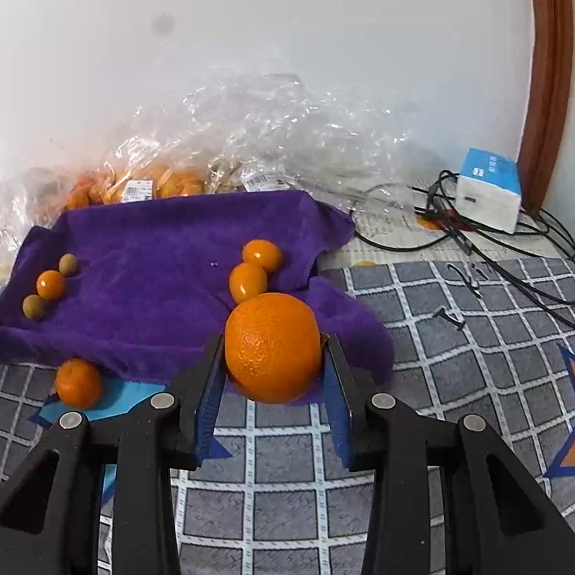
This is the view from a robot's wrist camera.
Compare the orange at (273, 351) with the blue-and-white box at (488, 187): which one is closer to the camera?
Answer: The orange
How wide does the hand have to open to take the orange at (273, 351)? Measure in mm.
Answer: 34 mm
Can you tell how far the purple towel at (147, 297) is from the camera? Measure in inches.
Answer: 10.7 in
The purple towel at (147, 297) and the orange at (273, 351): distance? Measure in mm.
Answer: 207 mm
